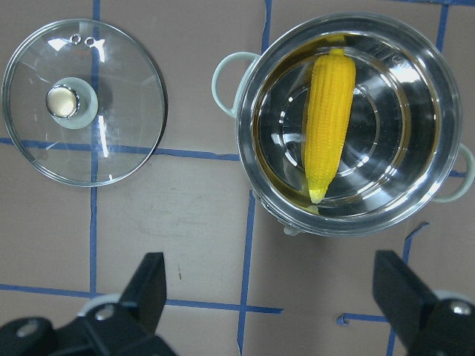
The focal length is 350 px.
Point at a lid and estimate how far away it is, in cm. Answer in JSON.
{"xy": [83, 102], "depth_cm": 46.0}
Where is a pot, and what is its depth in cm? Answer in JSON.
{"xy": [248, 140], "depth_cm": 37.7}
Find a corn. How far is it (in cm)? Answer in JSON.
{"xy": [329, 118], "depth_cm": 40.7}
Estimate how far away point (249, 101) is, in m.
0.367
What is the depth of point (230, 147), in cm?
51.0
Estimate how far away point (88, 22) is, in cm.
48.7
